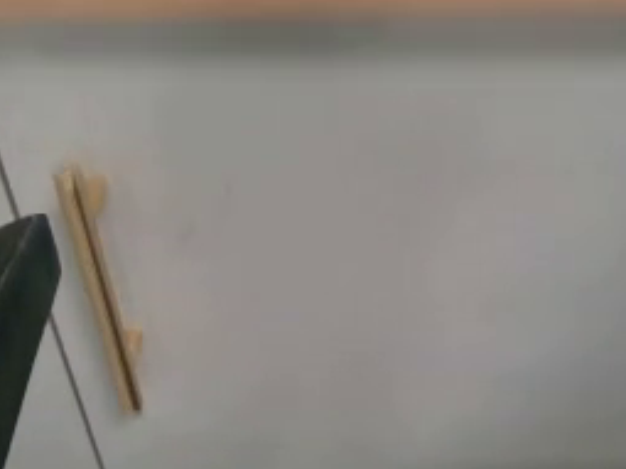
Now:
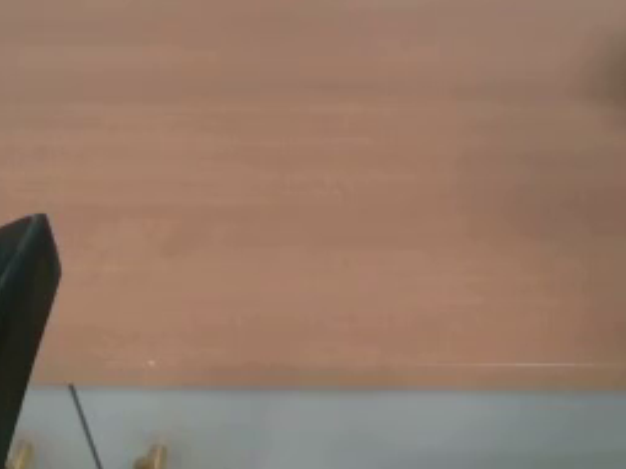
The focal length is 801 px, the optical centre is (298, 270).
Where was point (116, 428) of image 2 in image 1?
[22, 77]
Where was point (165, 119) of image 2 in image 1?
out of view
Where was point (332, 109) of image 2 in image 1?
out of view
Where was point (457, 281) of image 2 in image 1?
out of view
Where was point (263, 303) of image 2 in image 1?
out of view
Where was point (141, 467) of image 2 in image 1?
[63, 163]
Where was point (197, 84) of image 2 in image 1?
out of view
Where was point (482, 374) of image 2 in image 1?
out of view
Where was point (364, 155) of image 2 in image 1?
out of view
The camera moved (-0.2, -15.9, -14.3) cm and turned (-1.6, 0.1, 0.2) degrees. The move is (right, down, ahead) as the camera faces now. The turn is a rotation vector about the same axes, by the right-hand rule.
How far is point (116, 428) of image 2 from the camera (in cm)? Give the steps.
Match in image 1: (22, 77)
Lens distortion: small
Corrected for the turn = (22, 77) rotated by (1.6, -0.1, -0.2) degrees = (18, 54)
Disparity in y = 54 - 428 = -374 px
Pixels from centre = 54 - 270 = -216 px
Depth = (focal length × move down - pixels from centre × move ahead) / disparity = (801 × (-15.9) - (-216) × (-14.3)) / (-374) = (-12735.9 - 3088.8) / (-374) = -15824.7 / (-374) = 42.3 cm
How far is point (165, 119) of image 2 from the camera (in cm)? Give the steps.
Match in image 1: out of view, so can't triangulate
Estimated depth ≈ 55.2 cm
